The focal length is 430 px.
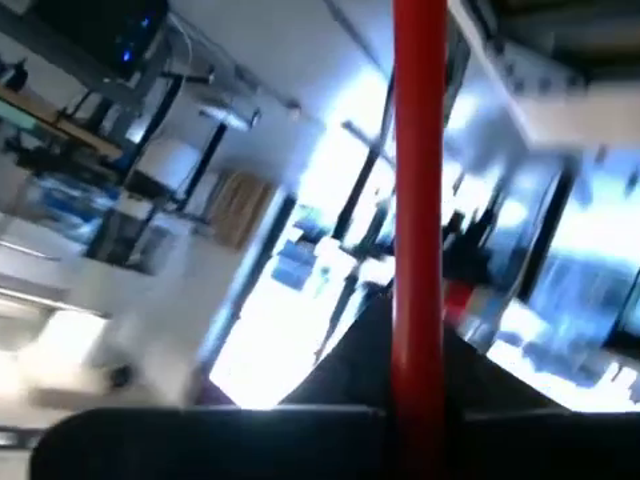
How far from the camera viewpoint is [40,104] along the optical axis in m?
2.369

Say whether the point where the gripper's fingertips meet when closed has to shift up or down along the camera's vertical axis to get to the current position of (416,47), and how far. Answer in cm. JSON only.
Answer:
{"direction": "up", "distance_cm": 4.9}

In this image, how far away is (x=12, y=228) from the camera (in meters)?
3.488

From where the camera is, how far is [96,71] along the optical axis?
87.87 inches

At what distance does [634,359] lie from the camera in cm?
57.5

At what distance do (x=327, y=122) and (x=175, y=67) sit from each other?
42.40 inches

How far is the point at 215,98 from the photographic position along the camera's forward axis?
315.6 cm

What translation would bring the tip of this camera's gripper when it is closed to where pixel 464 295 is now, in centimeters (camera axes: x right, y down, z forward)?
(62.4, 22.6, 175.8)

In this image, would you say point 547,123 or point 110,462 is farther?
point 547,123

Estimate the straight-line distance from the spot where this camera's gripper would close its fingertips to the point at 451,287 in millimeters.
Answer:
1924

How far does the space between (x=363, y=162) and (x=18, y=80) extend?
2113 mm

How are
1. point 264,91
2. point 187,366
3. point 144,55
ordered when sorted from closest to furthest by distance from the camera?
point 144,55
point 264,91
point 187,366

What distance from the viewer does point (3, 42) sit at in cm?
239.0

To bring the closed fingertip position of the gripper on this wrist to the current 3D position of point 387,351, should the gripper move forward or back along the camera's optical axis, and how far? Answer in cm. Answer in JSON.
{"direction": "back", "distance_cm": 3.5}

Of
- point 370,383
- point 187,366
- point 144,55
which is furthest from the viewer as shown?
point 187,366

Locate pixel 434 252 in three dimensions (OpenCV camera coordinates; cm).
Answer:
(1.8, 0.2, 6.5)

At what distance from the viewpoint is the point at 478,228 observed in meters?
2.689

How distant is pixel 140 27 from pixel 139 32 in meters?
0.028

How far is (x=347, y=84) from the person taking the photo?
2.263 metres

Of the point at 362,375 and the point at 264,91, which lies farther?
the point at 264,91

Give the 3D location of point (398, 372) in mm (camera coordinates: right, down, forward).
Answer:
(12, 20, 65)

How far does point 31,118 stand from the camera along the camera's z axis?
2.359 metres

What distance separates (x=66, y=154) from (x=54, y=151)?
0.073 metres

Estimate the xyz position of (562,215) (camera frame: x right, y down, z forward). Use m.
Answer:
(1.276, -0.130, 2.159)

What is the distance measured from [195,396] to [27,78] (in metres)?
2.866

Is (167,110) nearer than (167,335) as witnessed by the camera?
Yes

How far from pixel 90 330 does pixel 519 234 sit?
3853mm
